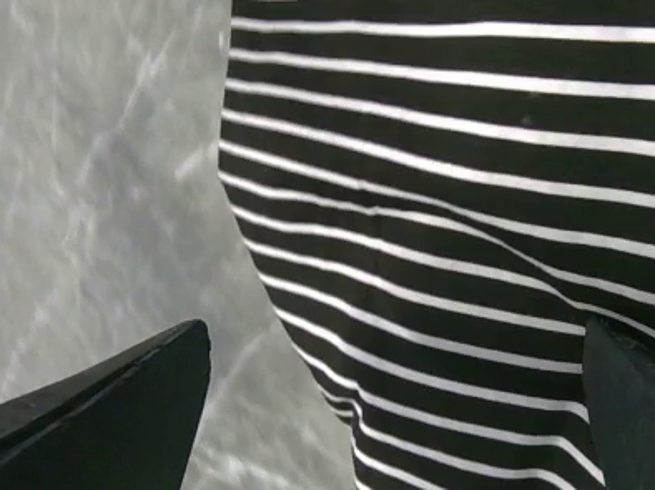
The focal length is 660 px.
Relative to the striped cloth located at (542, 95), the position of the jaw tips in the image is lower.
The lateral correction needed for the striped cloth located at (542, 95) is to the right.
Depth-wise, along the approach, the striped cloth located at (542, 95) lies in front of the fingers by 1.3 inches.
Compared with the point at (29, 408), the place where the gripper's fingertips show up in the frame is higher.
